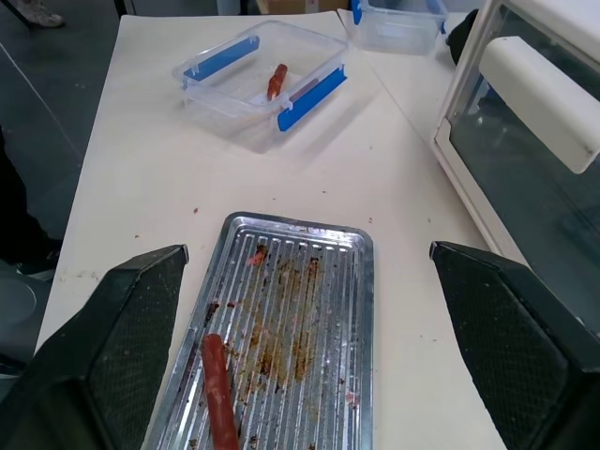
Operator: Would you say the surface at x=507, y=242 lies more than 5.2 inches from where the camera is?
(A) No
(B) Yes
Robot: B
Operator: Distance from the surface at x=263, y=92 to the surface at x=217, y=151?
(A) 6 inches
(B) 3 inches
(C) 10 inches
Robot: A
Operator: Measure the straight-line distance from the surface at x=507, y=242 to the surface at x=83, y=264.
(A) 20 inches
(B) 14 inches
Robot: B
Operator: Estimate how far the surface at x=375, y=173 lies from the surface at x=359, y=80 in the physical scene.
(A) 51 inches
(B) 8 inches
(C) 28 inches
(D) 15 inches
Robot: B
